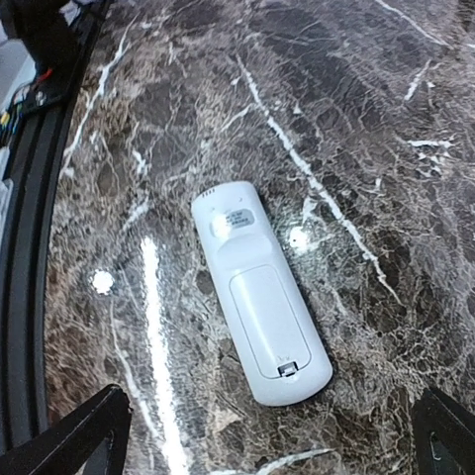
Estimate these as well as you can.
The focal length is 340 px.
**what's the side-to-side gap from the fingers to the white remote control at (x=286, y=365)
Report lengths in cm.**
0.7 cm right.

**how much further forward from the gripper tips to the white remote control at (x=286, y=365)
Report lengths in cm.**
I'd say 5.8 cm.

